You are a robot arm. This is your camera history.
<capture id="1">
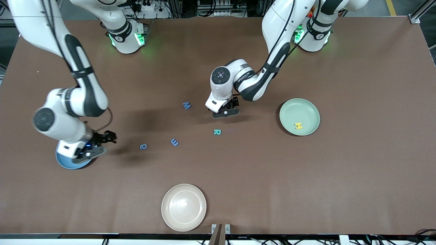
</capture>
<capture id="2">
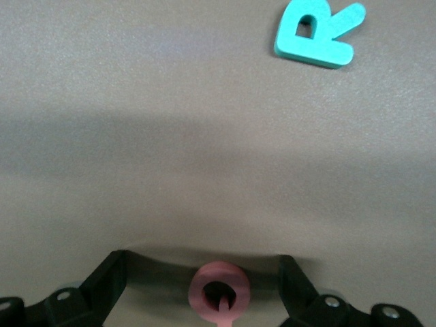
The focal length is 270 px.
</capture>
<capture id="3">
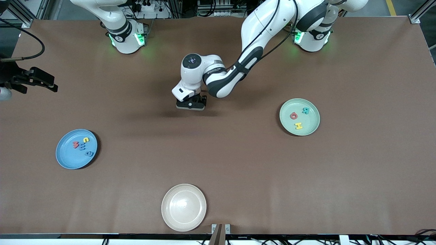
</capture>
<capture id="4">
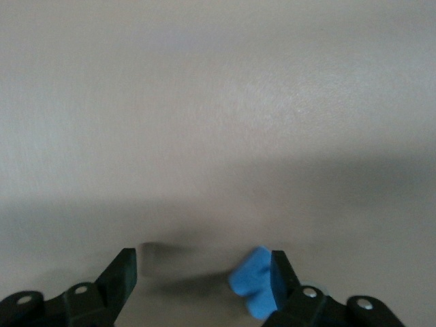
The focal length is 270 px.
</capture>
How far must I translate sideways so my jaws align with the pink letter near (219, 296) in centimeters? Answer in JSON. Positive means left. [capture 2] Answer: {"left_cm": -1.0}
